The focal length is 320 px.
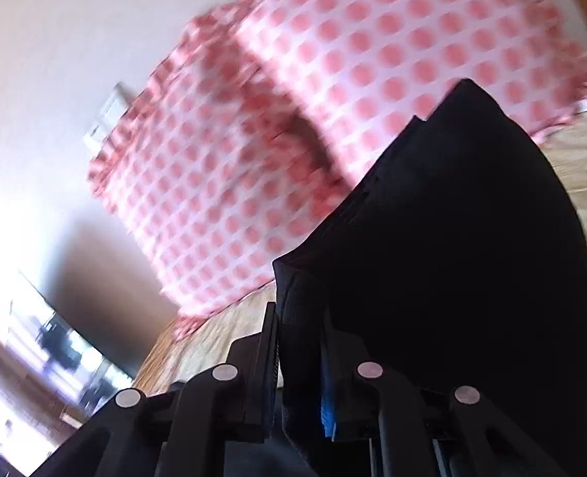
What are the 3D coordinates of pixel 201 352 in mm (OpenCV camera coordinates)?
(-168, 210, 544)

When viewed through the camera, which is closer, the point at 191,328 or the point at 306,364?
the point at 306,364

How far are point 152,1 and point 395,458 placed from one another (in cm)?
72.1

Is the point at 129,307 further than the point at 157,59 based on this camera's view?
Yes

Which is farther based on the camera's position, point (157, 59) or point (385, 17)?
point (157, 59)

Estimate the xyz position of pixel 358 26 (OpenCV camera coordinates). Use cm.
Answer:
(8.0, -26.2, 32.6)

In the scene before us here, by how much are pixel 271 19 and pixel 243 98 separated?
0.144 meters

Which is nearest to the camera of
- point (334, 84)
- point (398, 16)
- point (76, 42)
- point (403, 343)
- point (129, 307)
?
point (403, 343)

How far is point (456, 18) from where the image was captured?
27.6 centimetres

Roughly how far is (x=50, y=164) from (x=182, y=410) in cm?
97.4

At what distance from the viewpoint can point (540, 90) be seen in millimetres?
273

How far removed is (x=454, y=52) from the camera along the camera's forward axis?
295 mm

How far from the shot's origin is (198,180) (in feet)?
1.748

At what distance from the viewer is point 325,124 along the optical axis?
0.443 metres

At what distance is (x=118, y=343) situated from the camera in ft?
3.633

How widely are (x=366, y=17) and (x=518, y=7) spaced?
208 millimetres

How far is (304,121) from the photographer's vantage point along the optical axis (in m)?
0.524

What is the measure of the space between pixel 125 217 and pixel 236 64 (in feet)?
1.373

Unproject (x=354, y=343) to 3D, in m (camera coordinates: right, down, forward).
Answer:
(0.018, 0.031, 0.090)

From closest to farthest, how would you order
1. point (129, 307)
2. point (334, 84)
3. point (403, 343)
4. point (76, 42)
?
point (403, 343)
point (334, 84)
point (76, 42)
point (129, 307)

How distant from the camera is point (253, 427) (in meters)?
0.063

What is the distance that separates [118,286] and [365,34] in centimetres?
99.3

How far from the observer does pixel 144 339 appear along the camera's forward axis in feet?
3.511
